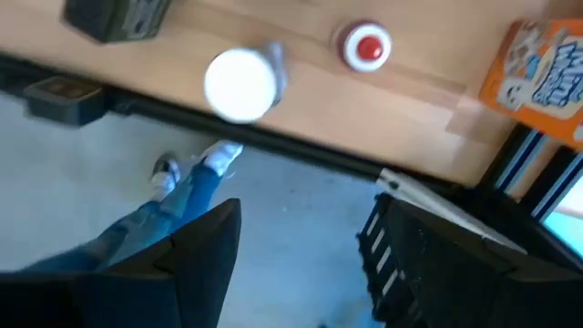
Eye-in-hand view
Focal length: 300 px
> From where this photo was taken, how far away is pixel column 89, row 236? Use cm. No need to be exact.
It's roughly 150 cm from the lens.
> Checking: how far is the orange box at column 547, row 77 from pixel column 334, row 39? Use cm. No need to be exact.
Around 16 cm, point to point.
> Give the depth of pixel column 250, row 205 relative to the camera. Use cm. No need to be exact.
Estimated at 133 cm.
> Which one is farther, camera-wise: pixel column 520, row 110 or pixel column 334, row 39?
Pixel column 334, row 39 is further away.
> From where this photo was taken, how far away is the orange box at column 547, row 77? Use cm. No need to be exact.
Looks like 21 cm.
> Depth of pixel column 108, row 297 from the viewer? Use cm. No need to be exact.
Depth: 4 cm.
> how far pixel column 89, row 236 from pixel column 76, row 150
Use cm. No need to be exact.
49 cm
> Is the distance from the camera to pixel column 76, row 150 greater than the distance to pixel column 155, row 113? Write 1 for yes and 0 for no.
1
